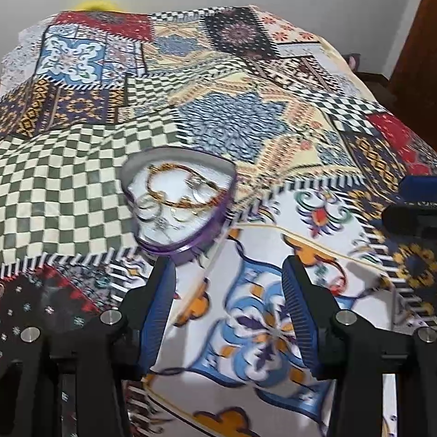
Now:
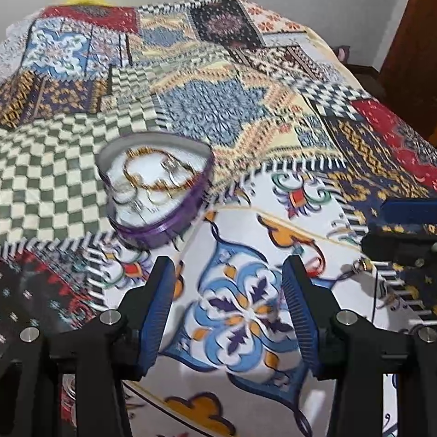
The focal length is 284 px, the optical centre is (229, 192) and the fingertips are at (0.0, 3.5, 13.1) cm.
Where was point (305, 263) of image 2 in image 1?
[328, 281]
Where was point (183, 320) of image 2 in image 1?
[209, 337]
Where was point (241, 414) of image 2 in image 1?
[268, 427]
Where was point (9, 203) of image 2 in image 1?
[28, 215]
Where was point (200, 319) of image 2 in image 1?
[228, 337]
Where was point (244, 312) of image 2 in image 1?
[270, 330]
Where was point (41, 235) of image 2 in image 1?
[62, 250]
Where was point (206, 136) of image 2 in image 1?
[227, 152]
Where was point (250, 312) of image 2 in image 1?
[276, 330]
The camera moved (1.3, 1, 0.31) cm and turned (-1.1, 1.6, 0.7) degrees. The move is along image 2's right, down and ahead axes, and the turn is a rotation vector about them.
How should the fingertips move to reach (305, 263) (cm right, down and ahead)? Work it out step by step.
In image 1: (328, 281)
Lens distortion: too large to triangulate
Estimated depth ≈ 17.9 cm
Right of the camera ≈ 5.0 cm
Down from the camera ≈ 4.7 cm
From the fingertips = (right, down, depth) - fingertips = (5.0, 4.7, 17.9) - (0.0, 3.5, 13.1) = (5.0, 1.2, 4.8) cm
Between the fingers? no
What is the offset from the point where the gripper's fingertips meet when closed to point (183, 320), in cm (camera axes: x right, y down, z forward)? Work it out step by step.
In image 1: (209, 337)
Lens distortion: too large to triangulate
Estimated depth ≈ 16.4 cm
Right of the camera ≈ -3.0 cm
Down from the camera ≈ 8.1 cm
From the fingertips = (right, down, depth) - fingertips = (-3.0, 8.1, 16.4) - (0.0, 3.5, 13.1) = (-3.0, 4.6, 3.3) cm
Between the fingers? no
